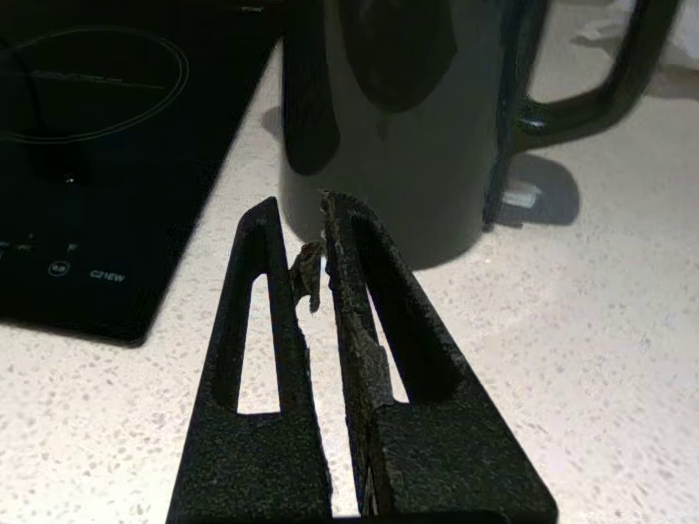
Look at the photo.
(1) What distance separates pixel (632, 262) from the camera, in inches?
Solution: 16.3
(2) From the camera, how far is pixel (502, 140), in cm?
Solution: 35.4
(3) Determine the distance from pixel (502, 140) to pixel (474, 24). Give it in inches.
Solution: 3.2
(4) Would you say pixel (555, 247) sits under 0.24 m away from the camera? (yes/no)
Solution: no
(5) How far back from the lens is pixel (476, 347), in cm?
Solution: 36.1
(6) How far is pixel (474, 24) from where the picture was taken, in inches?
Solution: 11.4
